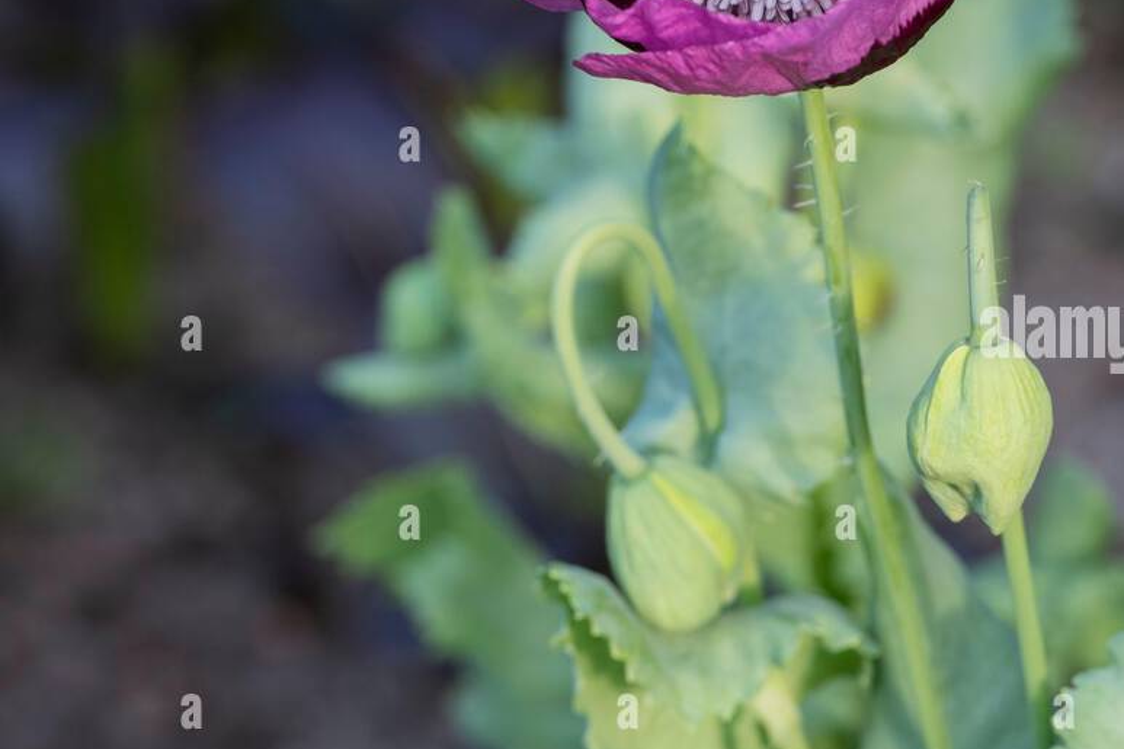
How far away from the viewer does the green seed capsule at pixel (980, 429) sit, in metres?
Depth: 0.420 metres.
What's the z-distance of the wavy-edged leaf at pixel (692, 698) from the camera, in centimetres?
About 45.9 centimetres from the camera.
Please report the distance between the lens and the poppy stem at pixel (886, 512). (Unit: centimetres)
It's 45.9 centimetres away.
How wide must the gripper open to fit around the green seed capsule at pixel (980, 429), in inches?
The green seed capsule at pixel (980, 429): about 0.7 inches.
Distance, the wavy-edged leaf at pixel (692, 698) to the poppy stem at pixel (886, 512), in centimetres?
3.9 centimetres or so.
